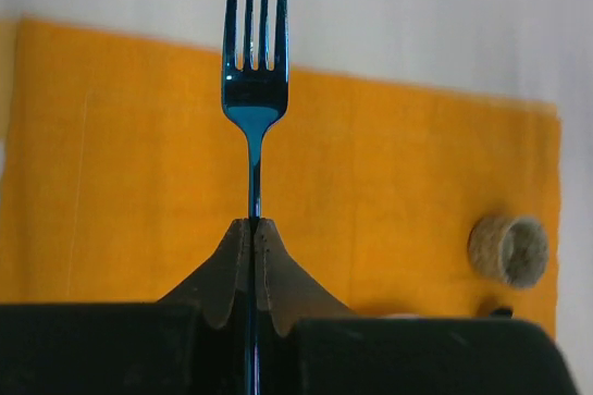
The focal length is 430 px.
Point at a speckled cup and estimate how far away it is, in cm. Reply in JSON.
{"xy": [509, 246], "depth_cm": 44.5}
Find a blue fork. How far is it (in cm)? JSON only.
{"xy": [252, 93], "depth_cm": 14.1}
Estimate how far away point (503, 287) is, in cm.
45.2
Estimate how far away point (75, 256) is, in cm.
29.6
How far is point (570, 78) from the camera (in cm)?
50.5
